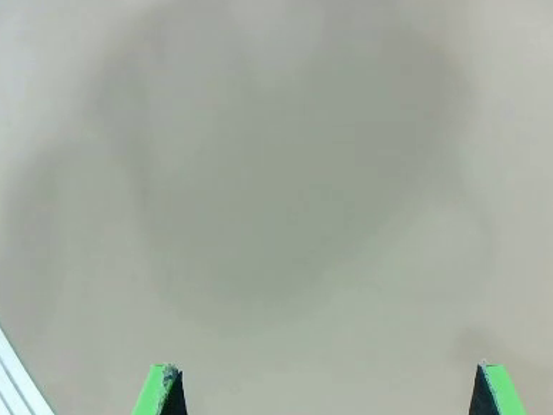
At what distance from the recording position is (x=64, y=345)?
370 millimetres

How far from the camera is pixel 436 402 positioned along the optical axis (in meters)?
0.284

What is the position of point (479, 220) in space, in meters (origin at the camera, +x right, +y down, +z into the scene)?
(0.127, 0.007, 0.307)

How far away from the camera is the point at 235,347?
33.0 cm

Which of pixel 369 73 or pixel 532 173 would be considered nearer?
pixel 532 173

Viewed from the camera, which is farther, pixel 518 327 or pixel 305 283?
pixel 305 283

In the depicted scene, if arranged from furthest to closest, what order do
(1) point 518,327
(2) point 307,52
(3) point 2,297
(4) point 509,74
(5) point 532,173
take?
(3) point 2,297 → (2) point 307,52 → (4) point 509,74 → (5) point 532,173 → (1) point 518,327

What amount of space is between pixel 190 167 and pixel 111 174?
0.071m

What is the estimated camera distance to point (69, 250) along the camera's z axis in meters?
0.392

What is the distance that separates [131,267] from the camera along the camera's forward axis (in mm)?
370

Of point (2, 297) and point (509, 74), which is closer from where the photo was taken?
point (509, 74)

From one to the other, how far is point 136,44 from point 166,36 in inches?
1.16

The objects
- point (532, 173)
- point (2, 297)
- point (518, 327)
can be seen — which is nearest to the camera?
point (518, 327)

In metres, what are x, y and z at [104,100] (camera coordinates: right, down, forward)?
(-0.147, -0.093, 0.423)

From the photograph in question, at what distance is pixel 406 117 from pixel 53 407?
34.2 cm

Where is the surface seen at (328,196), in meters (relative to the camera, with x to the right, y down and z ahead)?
(0.034, -0.008, 0.340)

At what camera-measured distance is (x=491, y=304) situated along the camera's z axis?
0.955 ft

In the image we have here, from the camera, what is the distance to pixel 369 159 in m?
0.339

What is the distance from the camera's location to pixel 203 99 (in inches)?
15.40

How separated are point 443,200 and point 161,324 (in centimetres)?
20.9

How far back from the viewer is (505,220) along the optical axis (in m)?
0.302

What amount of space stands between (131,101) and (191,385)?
0.756 feet

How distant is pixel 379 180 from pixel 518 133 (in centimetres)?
9.9
